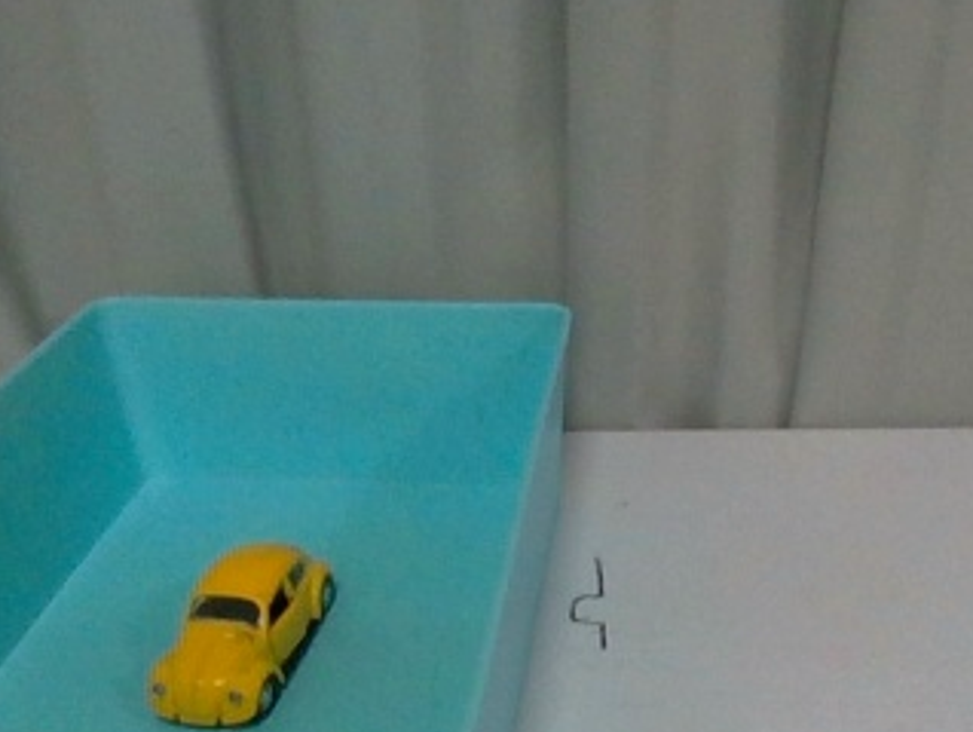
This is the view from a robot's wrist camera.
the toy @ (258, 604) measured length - 0.08 m.
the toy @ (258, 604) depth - 0.46 m.
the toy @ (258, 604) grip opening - 0.05 m.
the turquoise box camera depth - 0.51 m.
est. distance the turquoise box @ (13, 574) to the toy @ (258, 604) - 0.13 m.
